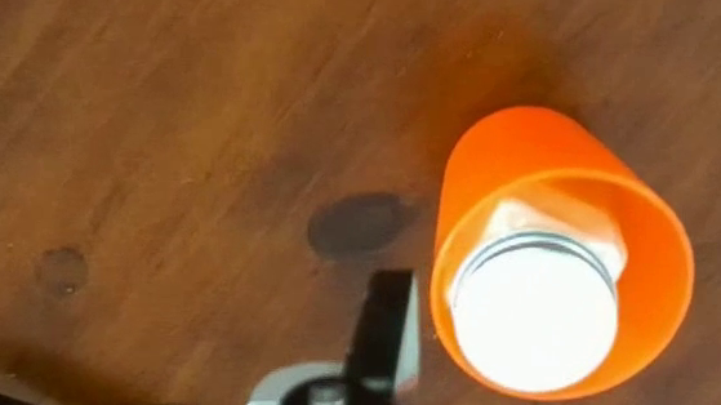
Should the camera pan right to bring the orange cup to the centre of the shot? Yes
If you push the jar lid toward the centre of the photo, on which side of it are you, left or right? Right
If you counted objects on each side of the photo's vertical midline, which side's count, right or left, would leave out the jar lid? Left
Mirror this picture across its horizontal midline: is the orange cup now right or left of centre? Right
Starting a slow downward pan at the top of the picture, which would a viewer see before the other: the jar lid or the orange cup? The orange cup
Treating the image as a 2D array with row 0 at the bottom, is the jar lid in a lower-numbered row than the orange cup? Yes
